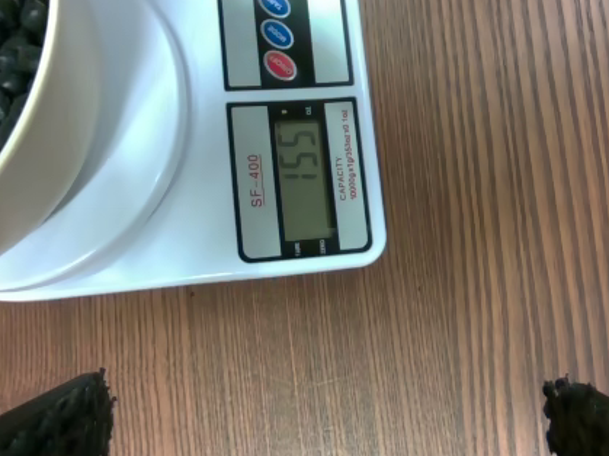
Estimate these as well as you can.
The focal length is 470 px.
Is there a scale in this image? (yes/no)

Yes.

Is the spot at pixel [148, 310] less than 10 cm away from where the picture was taken? (yes/no)

No.

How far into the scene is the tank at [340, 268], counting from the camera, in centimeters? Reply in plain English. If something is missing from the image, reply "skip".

skip

